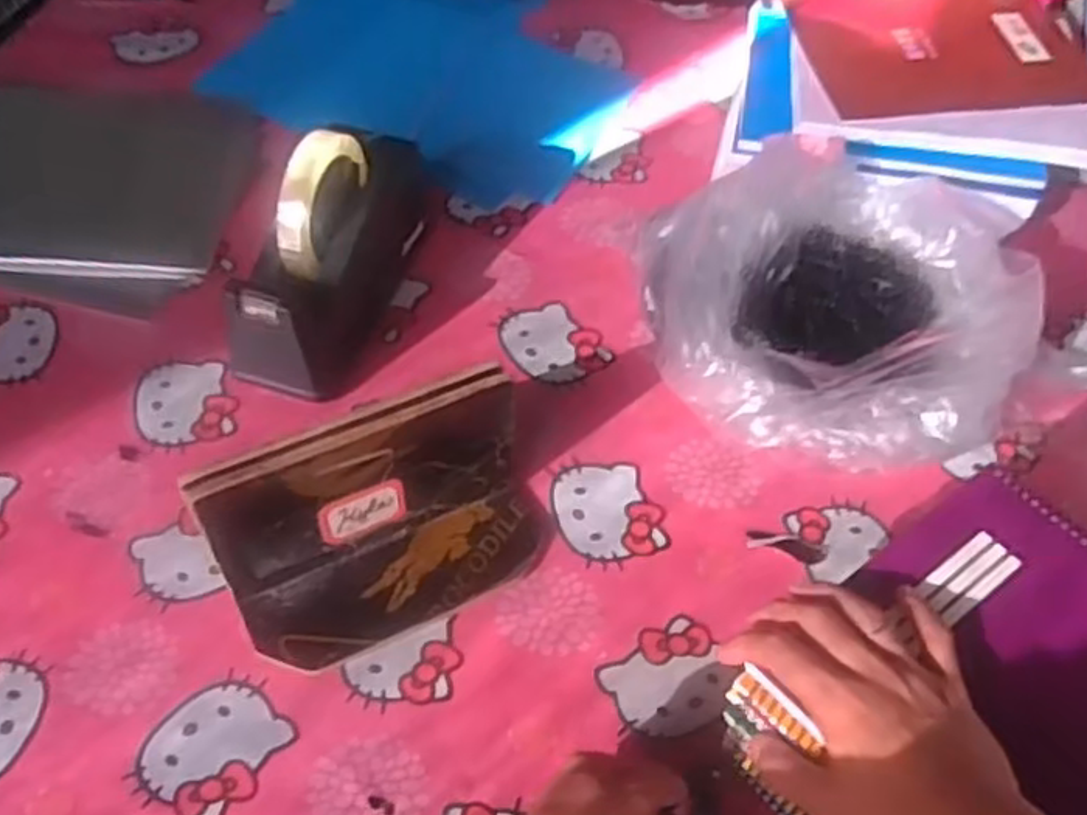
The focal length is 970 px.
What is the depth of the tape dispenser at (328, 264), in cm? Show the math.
Edges: (380, 137), (271, 388)
True span ~ 20.0 cm
Apparent span = sqrt((380 - 271)**2 + (388 - 137)**2) = 274 px
Distance from the camera = focal length * true span / apparent span = 970 * 20.0 / 274 = 70.8 cm
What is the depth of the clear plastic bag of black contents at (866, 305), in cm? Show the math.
Edges: (642, 302), (1045, 302)
True span ~ 30.0 cm
Apparent span = 1045 - 642 = 403 px
Distance from the camera = focal length * true span / apparent span = 970 * 30.0 / 403 = 72.2 cm
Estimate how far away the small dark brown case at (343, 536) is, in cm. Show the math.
Edges: (193, 518), (516, 389)
True span ~ 20.8 cm
Apparent span = sqrt((516 - 193)**2 + (518 - 389)**2) = 348 px
Distance from the camera = focal length * true span / apparent span = 970 * 20.8 / 348 = 58.0 cm
